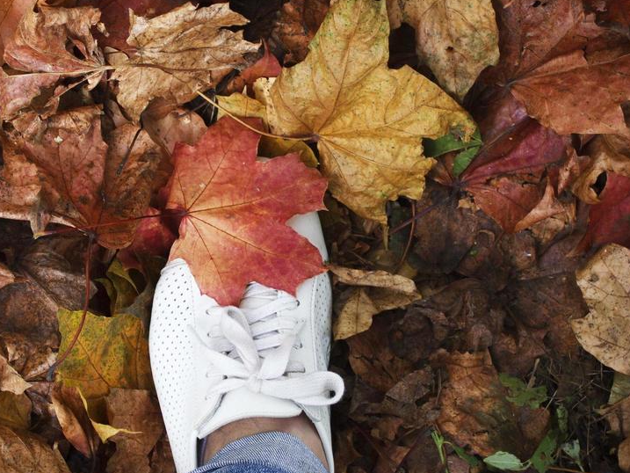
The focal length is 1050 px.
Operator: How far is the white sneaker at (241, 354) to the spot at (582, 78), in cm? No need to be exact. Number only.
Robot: 24
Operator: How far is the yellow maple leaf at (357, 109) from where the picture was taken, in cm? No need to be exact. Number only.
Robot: 58
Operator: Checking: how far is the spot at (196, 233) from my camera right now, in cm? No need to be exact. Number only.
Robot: 60
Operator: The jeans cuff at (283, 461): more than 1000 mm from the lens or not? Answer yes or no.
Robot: No.
